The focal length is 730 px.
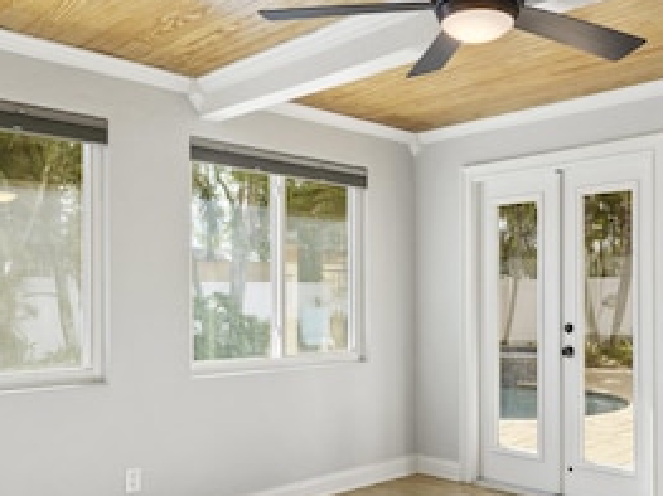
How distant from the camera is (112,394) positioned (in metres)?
3.74

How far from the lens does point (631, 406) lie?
4.09 metres

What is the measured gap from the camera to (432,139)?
5.27 m

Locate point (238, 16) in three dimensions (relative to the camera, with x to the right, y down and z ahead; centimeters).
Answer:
(-38, -98, 327)

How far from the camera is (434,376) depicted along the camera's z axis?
16.9 feet

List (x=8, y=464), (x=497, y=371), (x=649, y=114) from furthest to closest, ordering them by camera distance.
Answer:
1. (x=497, y=371)
2. (x=649, y=114)
3. (x=8, y=464)

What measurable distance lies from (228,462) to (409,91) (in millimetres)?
2384

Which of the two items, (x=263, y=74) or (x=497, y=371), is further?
(x=497, y=371)

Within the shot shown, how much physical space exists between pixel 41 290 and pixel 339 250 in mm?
1981

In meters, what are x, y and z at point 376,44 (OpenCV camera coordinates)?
(0.21, -0.86, 3.22)

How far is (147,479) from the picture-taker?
150 inches

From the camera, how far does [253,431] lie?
429 centimetres

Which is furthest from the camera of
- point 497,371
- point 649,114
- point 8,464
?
point 497,371

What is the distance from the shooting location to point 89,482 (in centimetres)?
362

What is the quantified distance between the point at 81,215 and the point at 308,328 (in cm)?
161

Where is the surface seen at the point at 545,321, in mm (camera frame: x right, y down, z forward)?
(1401, 484, 4581)

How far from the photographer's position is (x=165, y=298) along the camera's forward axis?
13.1 ft

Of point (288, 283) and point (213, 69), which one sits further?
point (288, 283)

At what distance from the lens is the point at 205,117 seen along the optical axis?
4166mm

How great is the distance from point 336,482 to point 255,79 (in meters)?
2.55

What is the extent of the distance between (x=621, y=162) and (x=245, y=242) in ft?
7.52

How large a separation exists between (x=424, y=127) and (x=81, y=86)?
234 cm

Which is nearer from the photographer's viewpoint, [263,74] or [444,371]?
[263,74]
